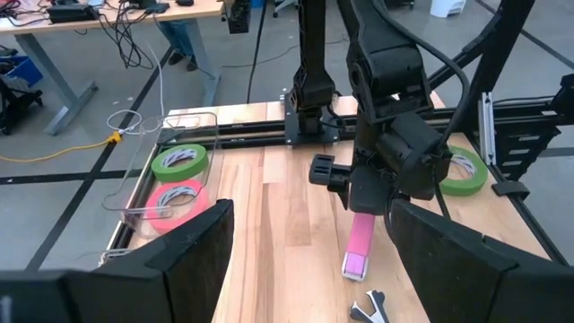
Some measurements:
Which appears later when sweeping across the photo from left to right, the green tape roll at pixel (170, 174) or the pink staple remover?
the pink staple remover

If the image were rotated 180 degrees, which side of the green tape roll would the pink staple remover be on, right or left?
left

